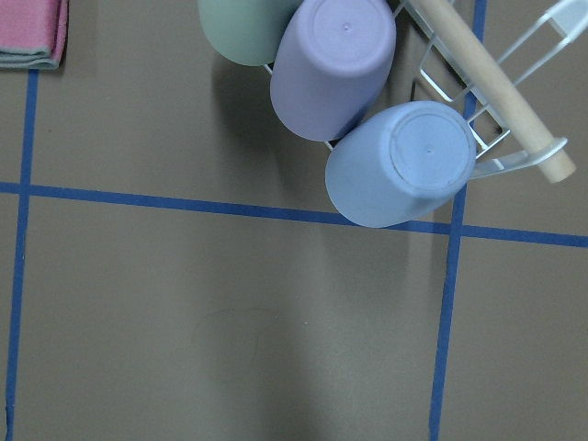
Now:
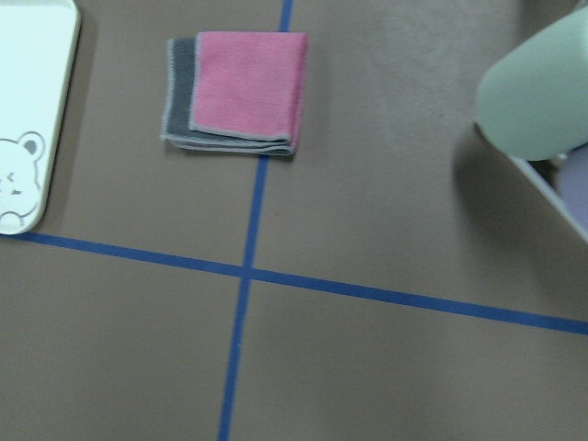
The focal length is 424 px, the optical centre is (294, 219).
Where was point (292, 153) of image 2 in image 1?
[59, 67]
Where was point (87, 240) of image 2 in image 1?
out of view
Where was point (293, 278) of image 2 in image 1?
[69, 192]
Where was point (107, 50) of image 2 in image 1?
out of view
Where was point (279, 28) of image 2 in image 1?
out of view
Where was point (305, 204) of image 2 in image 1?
[77, 119]
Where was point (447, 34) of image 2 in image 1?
out of view
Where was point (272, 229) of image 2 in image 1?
[47, 145]
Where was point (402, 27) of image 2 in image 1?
out of view
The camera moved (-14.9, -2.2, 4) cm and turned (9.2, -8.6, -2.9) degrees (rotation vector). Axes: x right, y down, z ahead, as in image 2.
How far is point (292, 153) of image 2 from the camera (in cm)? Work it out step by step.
In image 1: (59, 67)
Lens distortion: small
With the camera's turn undone = (59, 67) rotated by (-9.2, 8.6, 2.9) degrees = (150, 139)
Shift in x = 150 - 292 = -142 px
Pixels from centre = 150 - 294 = -144 px
Depth = (focal length × move right - pixels from centre × move ahead) / shift = (424 × (-14.9) - (-144) × 4) / (-142) = (-6317.6 - (-576)) / (-142) = -5741.6 / (-142) = 40.4 cm
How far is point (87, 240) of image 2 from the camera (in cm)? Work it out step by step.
In image 1: out of view, so can't triangulate
Depth ≈ 42.4 cm
